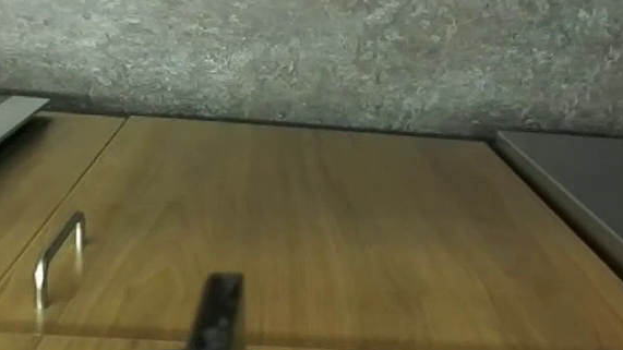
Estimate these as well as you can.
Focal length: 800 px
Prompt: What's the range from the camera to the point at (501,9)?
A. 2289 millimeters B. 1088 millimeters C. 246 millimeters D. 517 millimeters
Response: B

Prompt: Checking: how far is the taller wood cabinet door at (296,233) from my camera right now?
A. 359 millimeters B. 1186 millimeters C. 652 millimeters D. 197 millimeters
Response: C

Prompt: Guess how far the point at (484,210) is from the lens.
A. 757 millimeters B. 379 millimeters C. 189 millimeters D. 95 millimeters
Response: A

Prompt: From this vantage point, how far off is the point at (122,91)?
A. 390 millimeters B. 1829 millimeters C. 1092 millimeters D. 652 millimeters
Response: C

